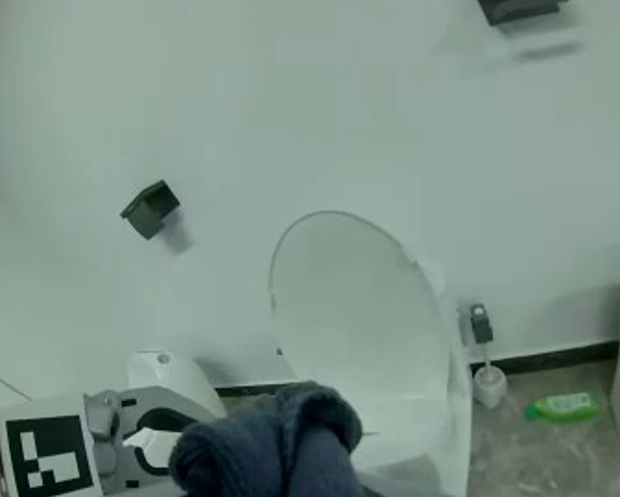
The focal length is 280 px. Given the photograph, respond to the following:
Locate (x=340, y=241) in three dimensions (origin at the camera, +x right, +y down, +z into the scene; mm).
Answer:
(52, -13, 493)

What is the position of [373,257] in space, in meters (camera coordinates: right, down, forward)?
(0.108, 0.013, 0.478)

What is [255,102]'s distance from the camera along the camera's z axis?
2.377ft

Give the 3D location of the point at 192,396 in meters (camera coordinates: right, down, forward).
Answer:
(-0.494, 0.598, 0.985)

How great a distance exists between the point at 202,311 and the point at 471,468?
3.863 feet

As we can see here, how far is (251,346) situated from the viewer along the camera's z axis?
3.790 feet

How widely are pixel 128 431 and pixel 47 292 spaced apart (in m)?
1.765

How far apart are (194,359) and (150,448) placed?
1.944 feet

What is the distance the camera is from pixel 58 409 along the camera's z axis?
11.8 cm

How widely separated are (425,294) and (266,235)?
556mm

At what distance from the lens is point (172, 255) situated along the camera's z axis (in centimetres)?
104.4

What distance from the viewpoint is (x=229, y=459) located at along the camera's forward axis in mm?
60

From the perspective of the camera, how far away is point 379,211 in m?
0.764

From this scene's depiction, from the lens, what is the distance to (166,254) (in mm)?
1047

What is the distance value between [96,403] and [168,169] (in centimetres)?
87.6

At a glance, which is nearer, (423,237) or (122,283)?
(423,237)

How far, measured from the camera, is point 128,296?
126.8 cm

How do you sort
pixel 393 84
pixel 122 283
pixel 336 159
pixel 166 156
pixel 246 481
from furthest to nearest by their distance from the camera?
pixel 122 283 → pixel 166 156 → pixel 336 159 → pixel 393 84 → pixel 246 481

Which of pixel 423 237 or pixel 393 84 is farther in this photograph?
pixel 423 237

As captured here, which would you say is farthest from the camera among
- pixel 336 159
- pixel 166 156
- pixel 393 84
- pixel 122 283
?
pixel 122 283

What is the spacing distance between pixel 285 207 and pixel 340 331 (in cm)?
42.3

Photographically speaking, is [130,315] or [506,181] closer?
[506,181]

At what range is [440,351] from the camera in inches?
18.67
